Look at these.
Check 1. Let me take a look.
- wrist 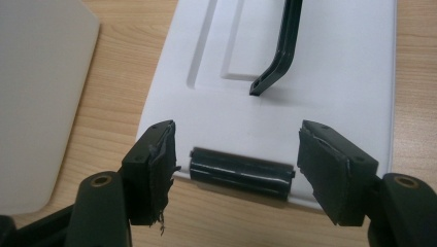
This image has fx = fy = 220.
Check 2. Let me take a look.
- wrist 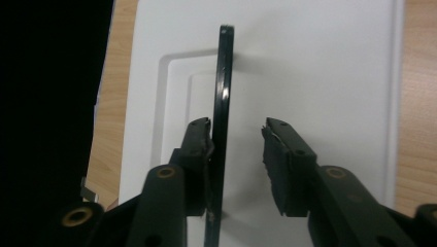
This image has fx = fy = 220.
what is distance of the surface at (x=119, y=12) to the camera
Estimated at 41.5 centimetres.
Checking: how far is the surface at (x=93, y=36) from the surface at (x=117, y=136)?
Around 22.0 centimetres, point to point.
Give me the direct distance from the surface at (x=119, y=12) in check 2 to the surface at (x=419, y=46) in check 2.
It's about 44.8 centimetres.
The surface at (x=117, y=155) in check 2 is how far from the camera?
Somewhere near 40.0 centimetres.
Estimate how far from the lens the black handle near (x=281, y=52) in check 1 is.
It's about 12.3 centimetres away.
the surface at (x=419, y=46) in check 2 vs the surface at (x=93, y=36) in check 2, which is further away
That would be the surface at (x=93, y=36) in check 2.
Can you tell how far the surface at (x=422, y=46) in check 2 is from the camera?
It's 20.8 centimetres away.
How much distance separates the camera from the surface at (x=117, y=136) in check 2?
About 40.1 centimetres from the camera.
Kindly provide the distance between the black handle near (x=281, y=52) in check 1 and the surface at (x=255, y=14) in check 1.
I'd say 8.1 centimetres.
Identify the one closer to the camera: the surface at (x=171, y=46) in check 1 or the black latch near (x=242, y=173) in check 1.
Should be the black latch near (x=242, y=173) in check 1.
